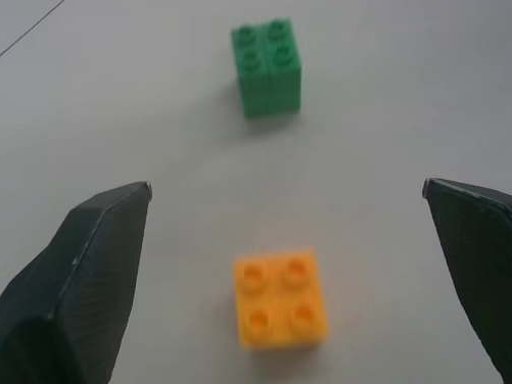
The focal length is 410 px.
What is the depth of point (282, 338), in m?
0.14
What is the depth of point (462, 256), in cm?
8.5
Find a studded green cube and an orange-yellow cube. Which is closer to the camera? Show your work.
Studded green cube: at (268, 60), depth ≈ 20.6 cm
Orange-yellow cube: at (281, 312), depth ≈ 14.8 cm
Comparison: 14.8 < 20.6
Answer: orange-yellow cube
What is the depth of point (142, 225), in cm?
9.5
